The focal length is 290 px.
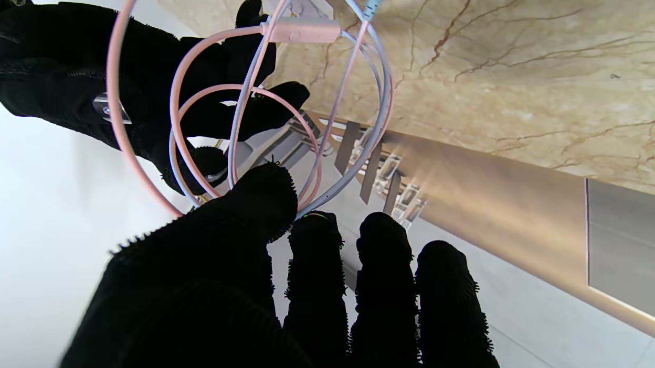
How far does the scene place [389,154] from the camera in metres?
0.612

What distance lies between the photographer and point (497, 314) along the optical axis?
0.384 m

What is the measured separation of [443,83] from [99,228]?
1653 millimetres

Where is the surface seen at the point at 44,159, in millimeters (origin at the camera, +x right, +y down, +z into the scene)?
(-1165, -101, 1140)

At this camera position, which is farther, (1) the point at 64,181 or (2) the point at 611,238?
(1) the point at 64,181

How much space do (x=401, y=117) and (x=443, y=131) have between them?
74mm

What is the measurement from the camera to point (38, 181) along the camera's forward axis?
3.726 feet

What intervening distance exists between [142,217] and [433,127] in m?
1.588

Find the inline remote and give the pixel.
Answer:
[302, 32]

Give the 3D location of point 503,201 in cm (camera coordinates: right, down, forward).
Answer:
(26.0, 2.6, 43.0)

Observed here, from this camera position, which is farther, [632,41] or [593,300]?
[593,300]

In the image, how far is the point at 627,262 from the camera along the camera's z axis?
1.069 feet

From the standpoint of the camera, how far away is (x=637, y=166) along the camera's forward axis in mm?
278

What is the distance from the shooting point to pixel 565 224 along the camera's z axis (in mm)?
374

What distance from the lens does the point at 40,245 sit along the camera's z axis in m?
1.181

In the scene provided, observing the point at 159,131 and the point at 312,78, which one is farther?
the point at 312,78

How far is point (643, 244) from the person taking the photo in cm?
32.3

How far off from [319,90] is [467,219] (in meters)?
0.377
